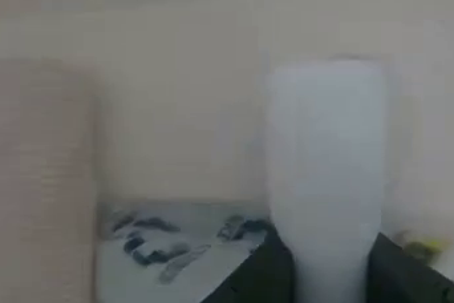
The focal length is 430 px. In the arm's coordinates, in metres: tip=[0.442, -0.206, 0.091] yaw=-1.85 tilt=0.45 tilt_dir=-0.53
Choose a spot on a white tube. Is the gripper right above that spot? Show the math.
White tube: at (324, 200)
Going straight down, the gripper lands at: (314, 257)
Offset right in the image ~ -0.003 m
Offset up in the image ~ 0.014 m
Image right, in the arm's axes = (cos(yaw), sin(yaw)) = (cos(-1.85), sin(-1.85)) = (-0.276, -0.961)
Image up, in the arm's axes = (-sin(yaw), cos(yaw)) = (0.961, -0.276)
Move = offset right * image right + offset up * image up = -0.003 * (-0.276, -0.961) + 0.014 * (0.961, -0.276) = (0.014, -0.001) m
Goal = tip + move = (0.442, -0.206) + (0.014, -0.001) = (0.456, -0.207) m
Length of the move = sqrt(0.014**2 + (-0.001)**2) = 0.014 m
Lined up (within 0.02 m)? 0.014 < 0.02, so yes
